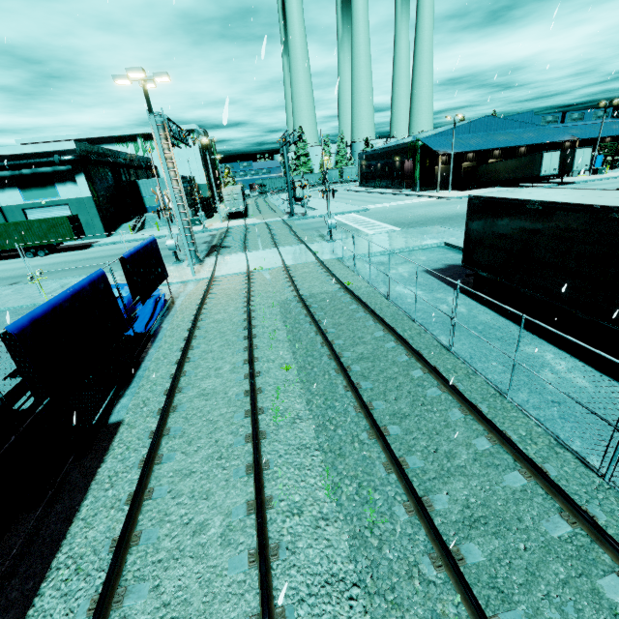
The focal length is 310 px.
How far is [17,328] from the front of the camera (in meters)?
5.57

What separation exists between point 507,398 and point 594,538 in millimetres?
2980

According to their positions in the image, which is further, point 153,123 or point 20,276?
point 20,276

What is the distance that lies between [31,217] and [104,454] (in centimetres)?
4408

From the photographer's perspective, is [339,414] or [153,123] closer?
[339,414]

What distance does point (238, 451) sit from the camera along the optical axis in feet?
20.4

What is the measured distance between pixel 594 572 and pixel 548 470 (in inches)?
57.3

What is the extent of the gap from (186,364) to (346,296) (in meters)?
6.85

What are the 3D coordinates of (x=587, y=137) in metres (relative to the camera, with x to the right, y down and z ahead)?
(49.92, -30.82, 55.56)

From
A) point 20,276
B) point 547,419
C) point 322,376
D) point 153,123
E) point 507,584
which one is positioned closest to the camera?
point 507,584

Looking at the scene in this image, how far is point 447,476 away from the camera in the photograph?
5312 mm

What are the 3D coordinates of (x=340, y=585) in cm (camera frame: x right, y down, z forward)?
(42, 368, 412)

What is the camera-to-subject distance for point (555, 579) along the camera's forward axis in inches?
153

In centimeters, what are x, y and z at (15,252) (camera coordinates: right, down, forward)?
(-3299, -636, 3478)

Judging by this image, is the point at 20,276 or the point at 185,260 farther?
the point at 20,276

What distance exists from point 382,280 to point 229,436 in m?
10.6

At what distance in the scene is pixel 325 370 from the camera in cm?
844

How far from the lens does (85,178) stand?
3594 cm

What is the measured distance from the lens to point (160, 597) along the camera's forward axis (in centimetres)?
414

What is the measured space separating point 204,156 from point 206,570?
267ft

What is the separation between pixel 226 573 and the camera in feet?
14.2

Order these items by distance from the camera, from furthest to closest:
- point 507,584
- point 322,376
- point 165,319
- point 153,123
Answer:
1. point 153,123
2. point 165,319
3. point 322,376
4. point 507,584

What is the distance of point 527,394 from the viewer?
708cm
